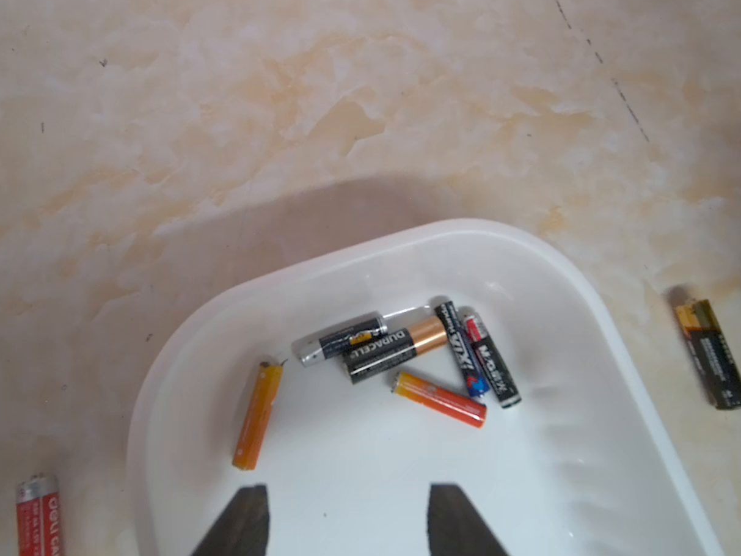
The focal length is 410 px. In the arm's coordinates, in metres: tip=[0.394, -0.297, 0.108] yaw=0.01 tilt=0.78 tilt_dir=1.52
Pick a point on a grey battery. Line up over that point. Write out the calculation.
Grey battery: at (366, 329)
Going straight down, the gripper lands at: (331, 463)
Offset right in the image ≈ 0.016 m
Offset up in the image ≈ 0.055 m
Image right, in the arm's axes = (cos(yaw), sin(yaw)) = (cos(0.01), sin(0.01)) = (1.000, 0.010)
Image up, in the arm's axes = (-sin(yaw), cos(yaw)) = (-0.010, 1.000)
Move = offset right * image right + offset up * image up = 0.016 * (1.000, 0.010) + 0.055 * (-0.010, 1.000) = (0.015, 0.055) m
Target = tip + move = (0.394, -0.297) + (0.015, 0.055) = (0.409, -0.242) m
Distance to move = sqrt(0.015^2 + 0.055^2) = 0.057 m
Lined up before the move (within 0.02 m)? 0.057 >= 0.02, so no
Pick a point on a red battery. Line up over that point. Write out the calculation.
Red battery: at (40, 517)
Going straight down, the gripper lands at: (331, 463)
Offset right in the image ≈ -0.117 m
Offset up in the image ≈ -0.017 m
Image right, in the arm's axes = (cos(yaw), sin(yaw)) = (cos(0.01), sin(0.01)) = (1.000, 0.010)
Image up, in the arm's axes = (-sin(yaw), cos(yaw)) = (-0.010, 1.000)
Move = offset right * image right + offset up * image up = -0.117 * (1.000, 0.010) + (-0.017) * (-0.010, 1.000) = (-0.117, -0.018) m
Target = tip + move = (0.394, -0.297) + (-0.117, -0.018) = (0.277, -0.315) m
Distance to move = sqrt((-0.117)^2 + (-0.018)^2) = 0.118 m
Lined up before the move (within 0.02 m)? 0.118 >= 0.02, so no
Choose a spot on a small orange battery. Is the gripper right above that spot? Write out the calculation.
Small orange battery: at (410, 387)
Going straight down, the gripper lands at: (331, 463)
Offset right in the image ≈ 0.035 m
Offset up in the image ≈ 0.031 m
Image right, in the arm's axes = (cos(yaw), sin(yaw)) = (cos(0.01), sin(0.01)) = (1.000, 0.010)
Image up, in the arm's axes = (-sin(yaw), cos(yaw)) = (-0.010, 1.000)
Move = offset right * image right + offset up * image up = 0.035 * (1.000, 0.010) + 0.031 * (-0.010, 1.000) = (0.035, 0.031) m
Target = tip + move = (0.394, -0.297) + (0.035, 0.031) = (0.429, -0.266) m
Distance to move = sqrt(0.035^2 + 0.031^2) = 0.047 m
Lined up (within 0.02 m)? 0.047 >= 0.02, so no
